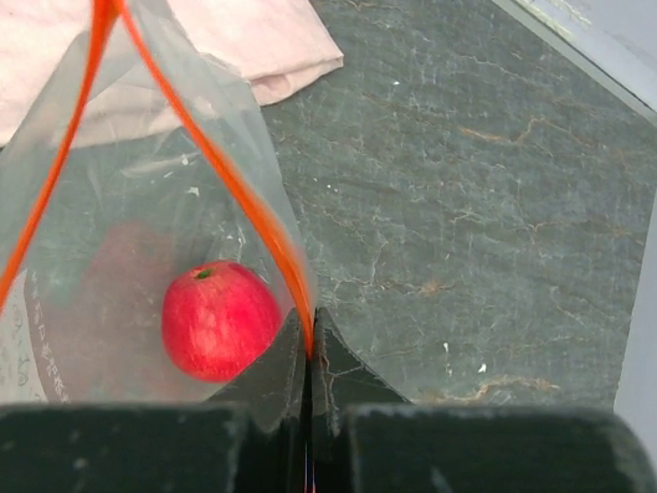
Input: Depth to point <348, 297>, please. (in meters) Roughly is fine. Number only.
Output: 0.42
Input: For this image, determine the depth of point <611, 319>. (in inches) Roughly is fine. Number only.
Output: 22
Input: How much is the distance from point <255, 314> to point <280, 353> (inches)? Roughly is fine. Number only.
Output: 8
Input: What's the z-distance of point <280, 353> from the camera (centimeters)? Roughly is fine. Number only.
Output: 10
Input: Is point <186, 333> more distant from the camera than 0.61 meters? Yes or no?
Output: No
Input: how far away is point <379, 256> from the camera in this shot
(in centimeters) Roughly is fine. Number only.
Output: 44
